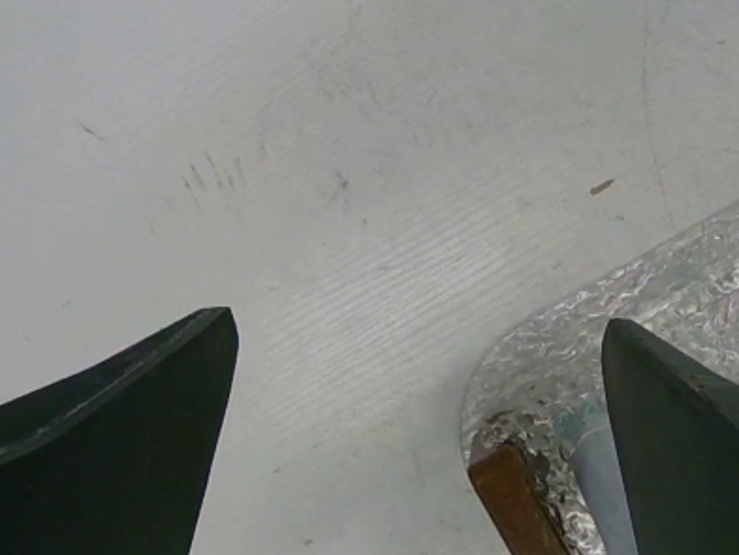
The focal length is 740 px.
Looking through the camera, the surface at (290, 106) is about 37.0 cm away.
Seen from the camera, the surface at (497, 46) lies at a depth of 35.3 cm.
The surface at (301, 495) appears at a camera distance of 36.1 cm.
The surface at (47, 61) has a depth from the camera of 39.4 cm.
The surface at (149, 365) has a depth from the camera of 11.5 cm.
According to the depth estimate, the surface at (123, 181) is 38.4 cm from the camera.
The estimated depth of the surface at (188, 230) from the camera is 37.7 cm.
